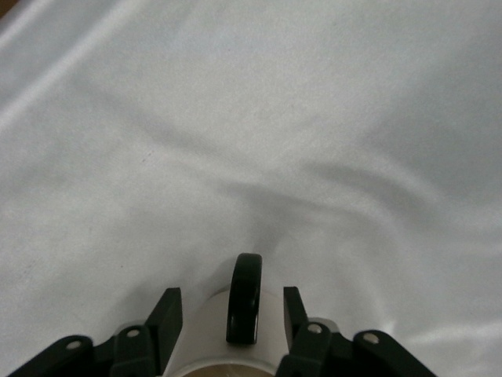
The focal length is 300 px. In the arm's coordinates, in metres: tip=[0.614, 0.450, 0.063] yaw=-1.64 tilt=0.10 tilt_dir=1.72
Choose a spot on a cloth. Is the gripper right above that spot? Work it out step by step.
Cloth: pixel (319, 137)
Spot straight below the gripper: (232, 300)
Offset right in the picture ≈ 0.052 m
Offset up in the picture ≈ 0.089 m
Picture right, in the arm's axes = (cos(yaw), sin(yaw)) = (cos(-1.64), sin(-1.64)) = (-0.069, -0.998)
Picture up, in the arm's axes = (-sin(yaw), cos(yaw)) = (0.998, -0.069)
Move = offset right × picture right + offset up × picture up = 0.052 × (-0.069, -0.998) + 0.089 × (0.998, -0.069) = (0.085, -0.058) m
Goal = tip + move = (0.614, 0.450) + (0.085, -0.058) = (0.699, 0.392) m
Length of the move = √(0.085² + (-0.058)²) = 0.103 m
Lined up (within 0.02 m)? 0.103 ≥ 0.02, so no
